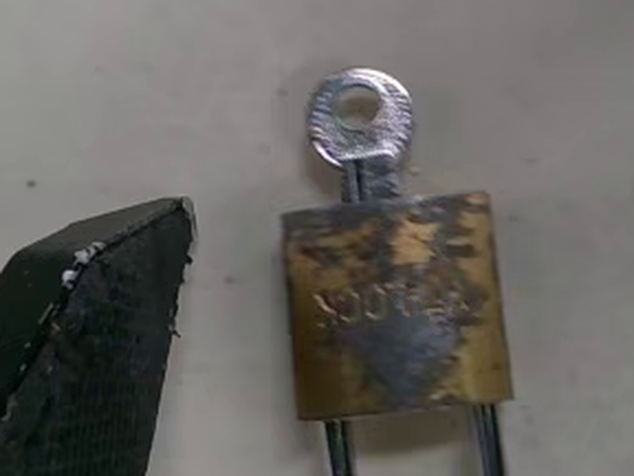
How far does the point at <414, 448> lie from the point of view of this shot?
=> 98 millimetres
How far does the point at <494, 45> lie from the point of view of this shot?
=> 104 millimetres
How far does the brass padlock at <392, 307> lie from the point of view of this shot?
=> 93 millimetres
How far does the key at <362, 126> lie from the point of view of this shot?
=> 103 millimetres
